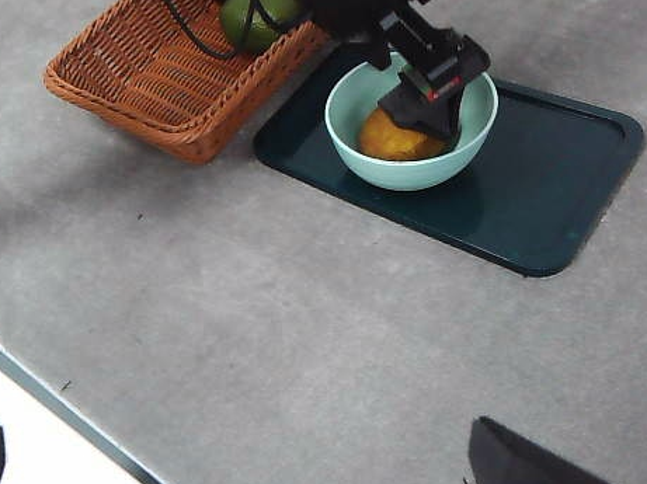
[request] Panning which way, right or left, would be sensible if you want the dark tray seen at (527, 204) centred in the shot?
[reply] right
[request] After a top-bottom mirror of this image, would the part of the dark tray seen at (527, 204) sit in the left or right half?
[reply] right
